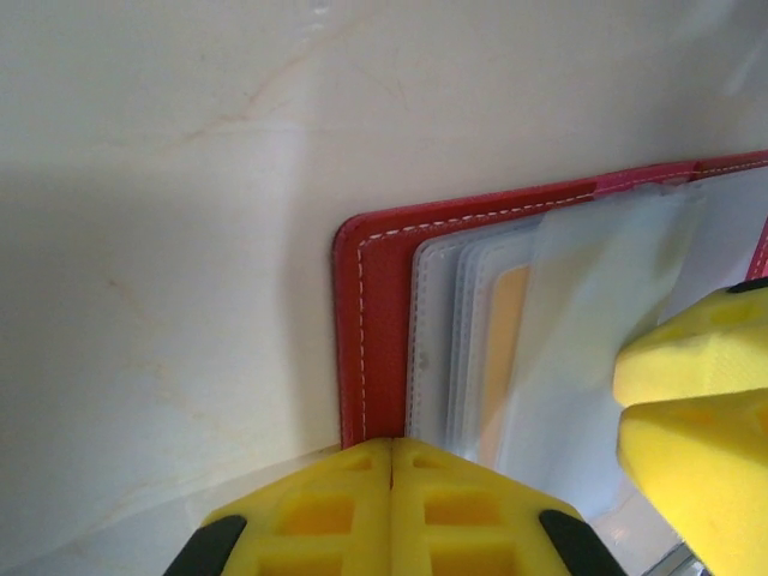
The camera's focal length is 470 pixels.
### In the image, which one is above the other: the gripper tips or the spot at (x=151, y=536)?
The gripper tips.

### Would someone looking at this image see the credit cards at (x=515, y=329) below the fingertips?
No.

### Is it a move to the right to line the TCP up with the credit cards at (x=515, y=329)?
Yes.

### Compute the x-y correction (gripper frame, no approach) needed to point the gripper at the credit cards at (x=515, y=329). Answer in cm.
right: 2.5, up: 2.3

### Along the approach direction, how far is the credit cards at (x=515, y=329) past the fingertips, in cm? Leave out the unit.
1.3

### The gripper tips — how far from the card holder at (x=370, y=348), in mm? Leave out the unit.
29

